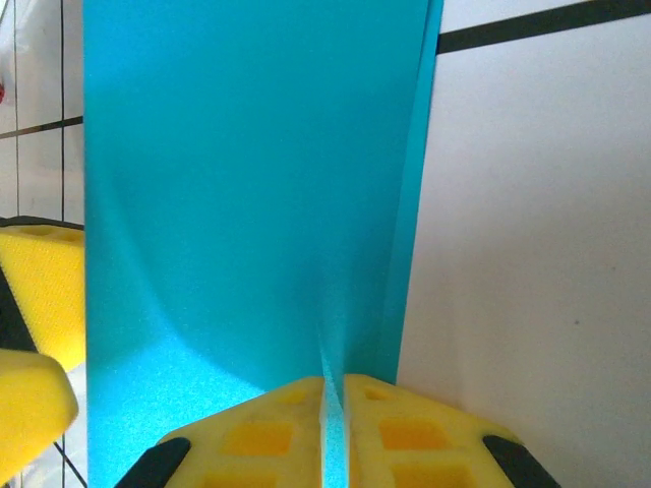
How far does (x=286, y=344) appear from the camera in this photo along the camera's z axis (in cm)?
10.6

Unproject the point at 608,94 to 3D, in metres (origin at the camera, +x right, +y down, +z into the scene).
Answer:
(0.044, -0.024, 0.061)

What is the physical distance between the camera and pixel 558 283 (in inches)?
2.62

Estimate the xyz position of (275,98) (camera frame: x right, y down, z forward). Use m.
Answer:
(-0.013, -0.038, 0.101)

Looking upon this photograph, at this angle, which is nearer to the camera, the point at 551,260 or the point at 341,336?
the point at 551,260

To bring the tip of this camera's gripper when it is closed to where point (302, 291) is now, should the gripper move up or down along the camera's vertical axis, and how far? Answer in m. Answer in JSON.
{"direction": "up", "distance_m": 0.024}

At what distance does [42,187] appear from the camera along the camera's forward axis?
254mm

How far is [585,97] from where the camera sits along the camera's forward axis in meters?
0.063

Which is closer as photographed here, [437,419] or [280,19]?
[437,419]

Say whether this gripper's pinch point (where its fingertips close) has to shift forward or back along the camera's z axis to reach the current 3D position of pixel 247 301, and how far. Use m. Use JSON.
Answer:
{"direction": "forward", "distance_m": 0.020}

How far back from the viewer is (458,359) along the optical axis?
7.9 cm

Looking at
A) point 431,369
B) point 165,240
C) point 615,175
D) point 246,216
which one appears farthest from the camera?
point 165,240

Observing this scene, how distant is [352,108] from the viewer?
8.9 centimetres

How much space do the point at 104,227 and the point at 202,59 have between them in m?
0.069

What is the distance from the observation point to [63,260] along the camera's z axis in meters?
0.135

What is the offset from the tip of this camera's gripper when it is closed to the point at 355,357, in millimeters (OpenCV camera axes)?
(5, -9, 1)

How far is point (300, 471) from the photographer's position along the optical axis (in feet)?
0.183

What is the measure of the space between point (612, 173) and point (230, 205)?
0.292 ft

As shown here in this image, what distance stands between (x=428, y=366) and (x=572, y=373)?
0.026 meters

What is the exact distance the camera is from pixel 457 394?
7.9cm

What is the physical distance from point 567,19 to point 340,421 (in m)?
0.094

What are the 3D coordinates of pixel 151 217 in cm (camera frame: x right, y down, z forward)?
(-5.9, -1.1, 13.6)

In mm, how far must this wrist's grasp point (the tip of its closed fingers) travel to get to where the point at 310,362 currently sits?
12

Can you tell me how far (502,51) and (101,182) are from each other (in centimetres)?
13.6

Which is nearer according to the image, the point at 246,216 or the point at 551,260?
the point at 551,260

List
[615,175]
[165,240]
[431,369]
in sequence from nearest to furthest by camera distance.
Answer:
1. [615,175]
2. [431,369]
3. [165,240]

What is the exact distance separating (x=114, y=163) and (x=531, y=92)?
134 millimetres
